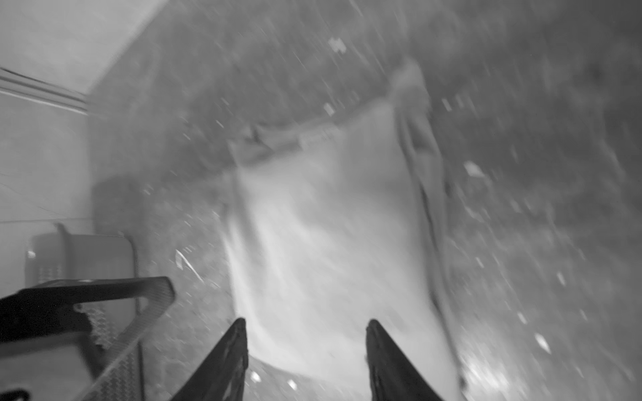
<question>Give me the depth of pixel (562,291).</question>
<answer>approximately 5.2 in</answer>
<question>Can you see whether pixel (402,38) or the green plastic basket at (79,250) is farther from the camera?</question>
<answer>the green plastic basket at (79,250)</answer>
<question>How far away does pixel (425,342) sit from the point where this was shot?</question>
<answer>approximately 6.1 in</answer>
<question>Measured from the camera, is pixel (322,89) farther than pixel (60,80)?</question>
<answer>no</answer>
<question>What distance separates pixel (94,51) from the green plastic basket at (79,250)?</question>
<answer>approximately 15.1 in</answer>
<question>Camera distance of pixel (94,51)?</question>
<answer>approximately 17.8 in</answer>
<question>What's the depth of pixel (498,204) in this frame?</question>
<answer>approximately 5.7 in</answer>
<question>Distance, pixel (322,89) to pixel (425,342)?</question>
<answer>approximately 8.2 in</answer>
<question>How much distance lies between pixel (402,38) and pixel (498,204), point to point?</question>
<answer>approximately 5.3 in</answer>
